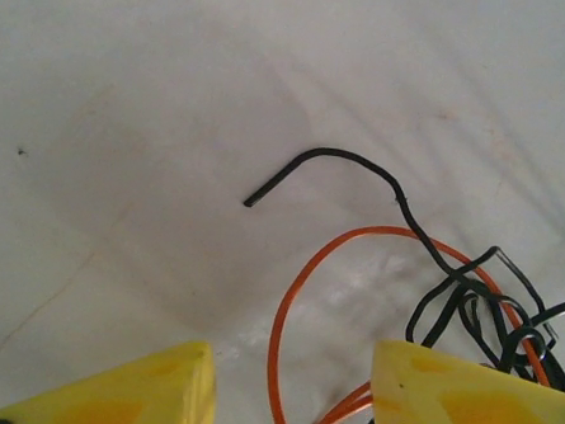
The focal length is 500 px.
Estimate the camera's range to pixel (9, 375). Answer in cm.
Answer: 10.2 cm.
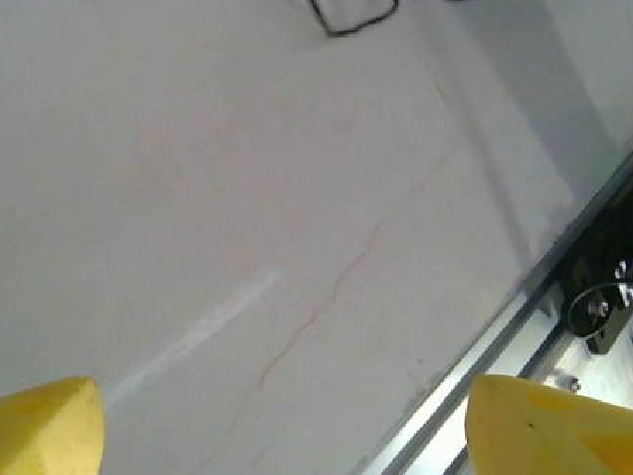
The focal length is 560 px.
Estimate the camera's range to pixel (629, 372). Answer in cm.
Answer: 40.8 cm.
